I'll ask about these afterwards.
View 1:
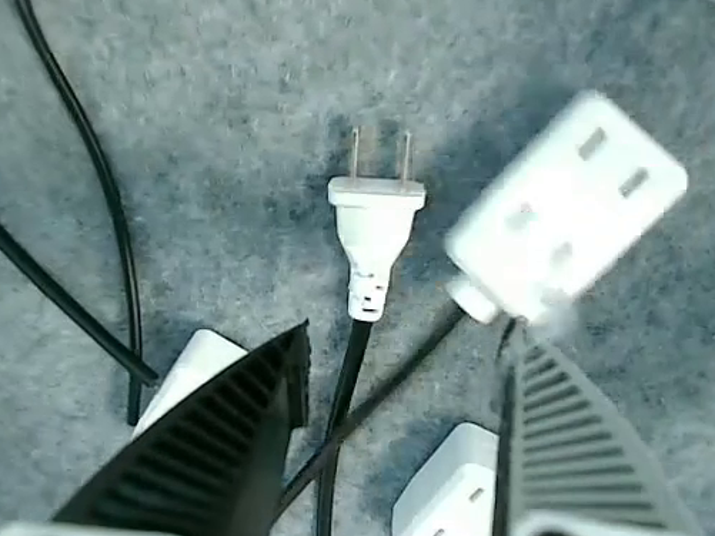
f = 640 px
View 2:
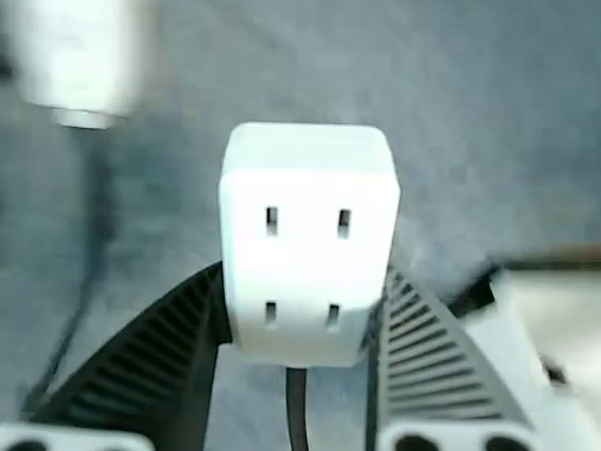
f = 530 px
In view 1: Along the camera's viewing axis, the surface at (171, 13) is 15.6 centimetres out.
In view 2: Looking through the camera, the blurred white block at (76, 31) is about 18.7 centimetres away.
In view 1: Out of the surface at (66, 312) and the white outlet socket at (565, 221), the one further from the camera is the surface at (66, 312).
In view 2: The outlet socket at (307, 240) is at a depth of 10.6 centimetres.
